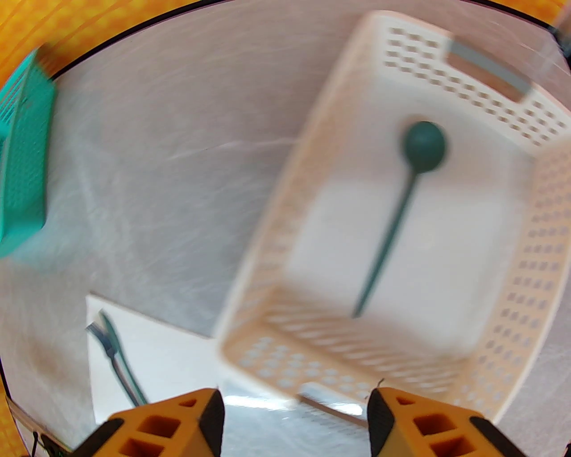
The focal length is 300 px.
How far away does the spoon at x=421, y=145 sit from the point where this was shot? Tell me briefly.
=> Approximately 22.2 cm.
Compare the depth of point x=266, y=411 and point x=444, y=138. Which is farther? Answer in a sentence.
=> The farther one is point x=266, y=411.
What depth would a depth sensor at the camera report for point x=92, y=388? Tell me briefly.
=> 29.9 cm or so.
